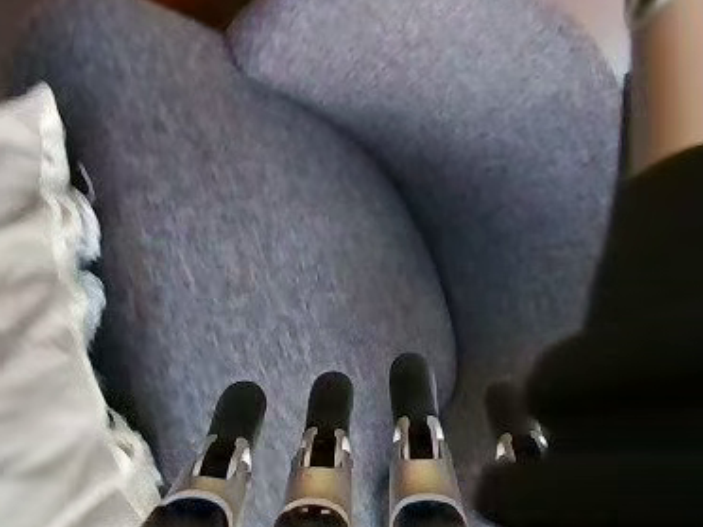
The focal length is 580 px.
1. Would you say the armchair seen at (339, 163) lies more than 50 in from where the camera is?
no
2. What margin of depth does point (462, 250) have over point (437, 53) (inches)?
6.2
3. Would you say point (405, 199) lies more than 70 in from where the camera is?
no
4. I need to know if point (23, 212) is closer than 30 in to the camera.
yes
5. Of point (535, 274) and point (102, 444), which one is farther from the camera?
point (535, 274)
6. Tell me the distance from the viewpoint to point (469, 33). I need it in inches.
30.2
